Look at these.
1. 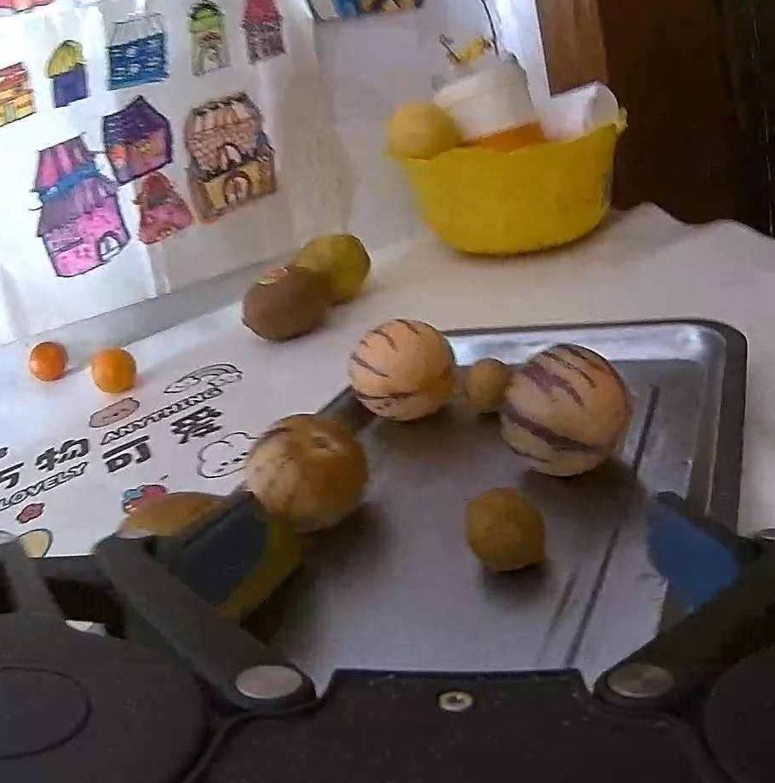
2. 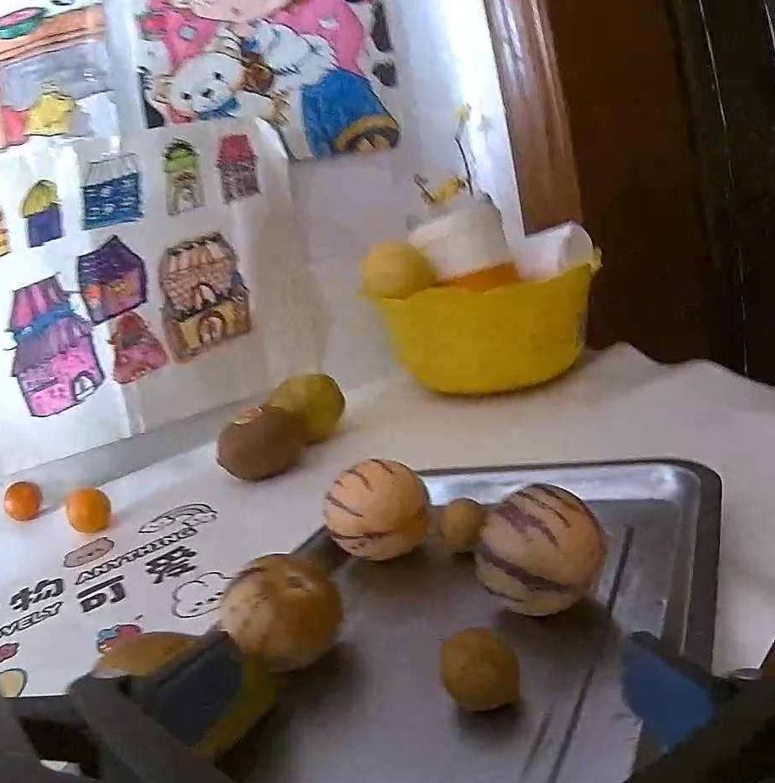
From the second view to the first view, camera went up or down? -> down
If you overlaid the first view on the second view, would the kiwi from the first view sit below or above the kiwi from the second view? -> above
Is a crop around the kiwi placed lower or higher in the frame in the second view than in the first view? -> lower
